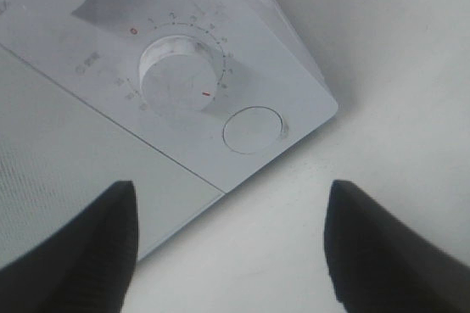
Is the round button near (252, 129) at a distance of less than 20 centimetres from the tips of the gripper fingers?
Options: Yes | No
Yes
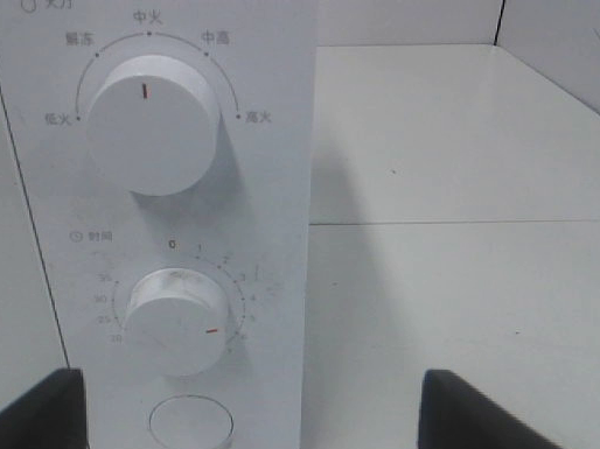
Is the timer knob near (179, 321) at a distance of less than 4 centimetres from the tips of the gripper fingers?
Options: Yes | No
No
